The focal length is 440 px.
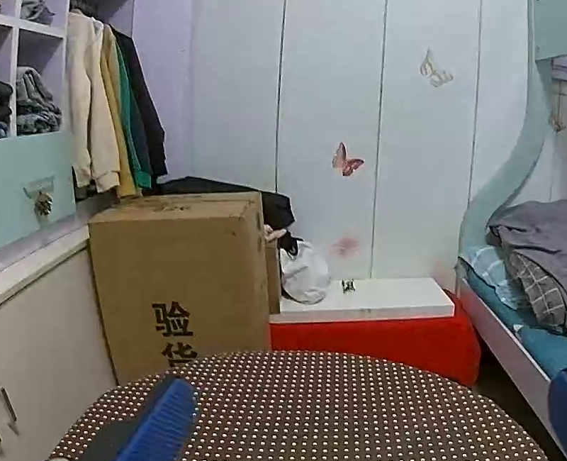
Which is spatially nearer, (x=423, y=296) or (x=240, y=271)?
(x=240, y=271)

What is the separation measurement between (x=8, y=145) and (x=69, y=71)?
0.35 meters

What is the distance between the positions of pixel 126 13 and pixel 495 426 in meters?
1.79

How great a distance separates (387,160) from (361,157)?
0.353 feet

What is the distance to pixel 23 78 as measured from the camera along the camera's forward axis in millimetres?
914

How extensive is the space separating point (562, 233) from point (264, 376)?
1282mm

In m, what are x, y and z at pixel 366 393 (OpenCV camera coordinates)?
(0.105, 0.217, 0.546)

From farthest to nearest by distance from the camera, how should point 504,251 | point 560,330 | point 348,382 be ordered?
point 504,251 → point 560,330 → point 348,382

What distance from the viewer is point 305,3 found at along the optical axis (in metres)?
1.58

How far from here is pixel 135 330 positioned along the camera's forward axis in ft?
3.77

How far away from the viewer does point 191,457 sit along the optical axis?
0.44m

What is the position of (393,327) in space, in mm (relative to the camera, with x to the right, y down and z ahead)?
(384, 345, 1489)

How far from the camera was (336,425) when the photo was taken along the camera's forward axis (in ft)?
1.59

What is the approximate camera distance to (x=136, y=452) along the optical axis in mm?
88

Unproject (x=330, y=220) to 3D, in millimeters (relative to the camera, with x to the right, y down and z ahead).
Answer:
(193, -42, 1785)

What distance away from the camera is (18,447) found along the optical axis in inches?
28.10

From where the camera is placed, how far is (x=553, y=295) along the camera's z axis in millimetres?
1129

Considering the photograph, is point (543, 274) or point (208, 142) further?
point (208, 142)

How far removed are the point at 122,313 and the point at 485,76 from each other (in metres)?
1.60

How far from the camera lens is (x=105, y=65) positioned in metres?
1.23

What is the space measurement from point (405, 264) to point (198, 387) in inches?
54.70

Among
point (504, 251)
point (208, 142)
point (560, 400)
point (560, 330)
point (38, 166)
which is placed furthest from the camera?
point (208, 142)

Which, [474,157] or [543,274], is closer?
[543,274]
